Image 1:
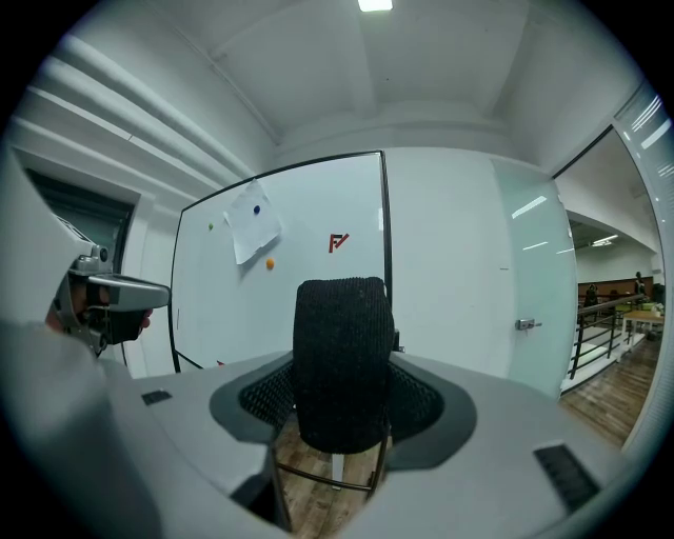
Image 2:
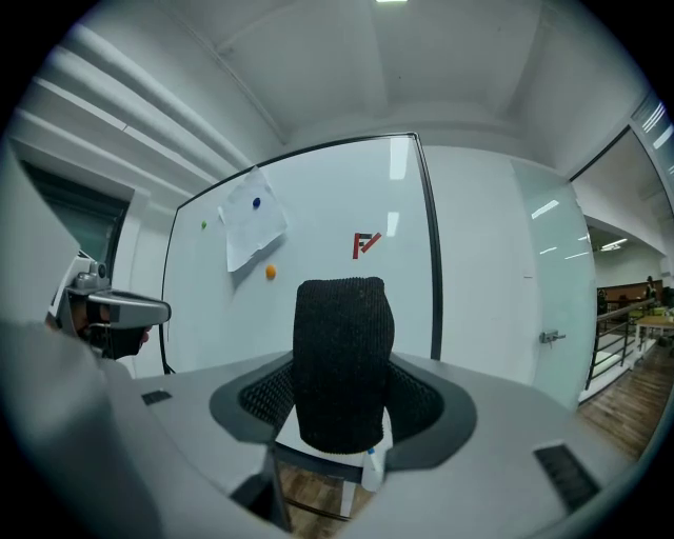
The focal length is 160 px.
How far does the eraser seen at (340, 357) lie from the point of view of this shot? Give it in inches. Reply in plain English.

That's 3.4 inches.

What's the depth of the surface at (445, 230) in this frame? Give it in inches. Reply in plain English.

Approximately 36.9 inches.

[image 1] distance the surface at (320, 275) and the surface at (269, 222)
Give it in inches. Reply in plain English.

Roughly 10.8 inches in a straight line.

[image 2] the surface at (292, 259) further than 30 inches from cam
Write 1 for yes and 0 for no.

0

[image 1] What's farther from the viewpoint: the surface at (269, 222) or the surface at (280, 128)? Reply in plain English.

The surface at (280, 128) is more distant.

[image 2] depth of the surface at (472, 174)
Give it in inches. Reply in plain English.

About 36.1 inches.

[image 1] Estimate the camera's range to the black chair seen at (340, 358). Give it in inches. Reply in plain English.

The depth is 3.3 inches.

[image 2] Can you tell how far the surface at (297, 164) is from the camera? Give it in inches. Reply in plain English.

Maybe 16.5 inches.

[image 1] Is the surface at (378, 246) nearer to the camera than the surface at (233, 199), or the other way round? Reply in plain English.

Closer: the surface at (378, 246)

